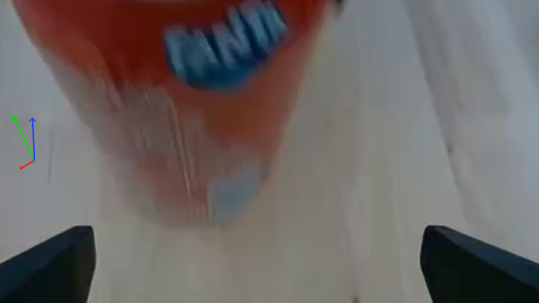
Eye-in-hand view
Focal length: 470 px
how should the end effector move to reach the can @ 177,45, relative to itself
Left by 15 millimetres, then up by 48 millimetres, then back by 19 millimetres
